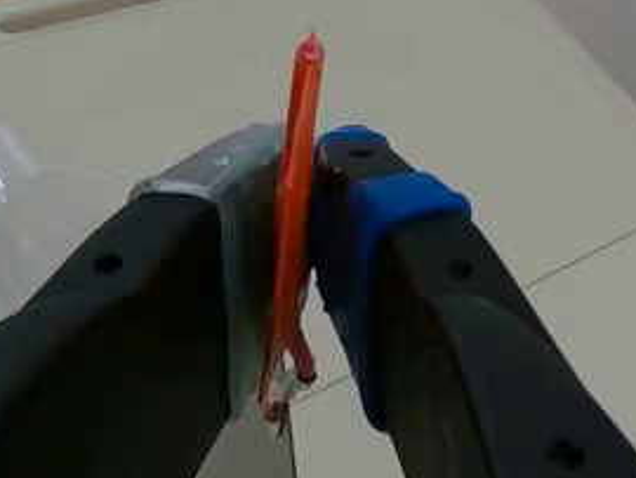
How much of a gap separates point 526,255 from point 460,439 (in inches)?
16.40

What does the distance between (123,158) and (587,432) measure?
0.431 meters

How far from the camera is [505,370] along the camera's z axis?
0.248ft

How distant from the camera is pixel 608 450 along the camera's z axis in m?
0.067

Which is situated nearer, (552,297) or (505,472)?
(505,472)

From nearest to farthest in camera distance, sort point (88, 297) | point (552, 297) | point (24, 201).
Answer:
point (88, 297)
point (24, 201)
point (552, 297)

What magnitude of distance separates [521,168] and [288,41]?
15.6 cm

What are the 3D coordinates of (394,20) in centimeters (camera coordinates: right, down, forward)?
(4.8, -13.7, 56.6)

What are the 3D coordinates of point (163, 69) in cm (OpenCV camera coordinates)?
(-8.5, -9.5, 51.6)

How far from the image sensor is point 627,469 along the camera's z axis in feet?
0.215

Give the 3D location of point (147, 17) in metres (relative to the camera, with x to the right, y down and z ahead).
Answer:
(-0.099, -0.129, 0.535)

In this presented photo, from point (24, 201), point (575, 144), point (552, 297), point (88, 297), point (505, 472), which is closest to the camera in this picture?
point (505, 472)

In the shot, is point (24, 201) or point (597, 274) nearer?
point (24, 201)

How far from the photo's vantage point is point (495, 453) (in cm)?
6.7

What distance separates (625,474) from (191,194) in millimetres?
58

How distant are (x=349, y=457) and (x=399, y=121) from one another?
19.8cm

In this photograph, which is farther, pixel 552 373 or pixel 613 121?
pixel 613 121

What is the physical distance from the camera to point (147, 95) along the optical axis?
1.655ft

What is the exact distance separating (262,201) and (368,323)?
0.021 meters

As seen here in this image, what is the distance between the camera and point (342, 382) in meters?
0.427

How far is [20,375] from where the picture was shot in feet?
0.248

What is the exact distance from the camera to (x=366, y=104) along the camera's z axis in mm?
523

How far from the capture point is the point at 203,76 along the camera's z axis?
51.7 centimetres
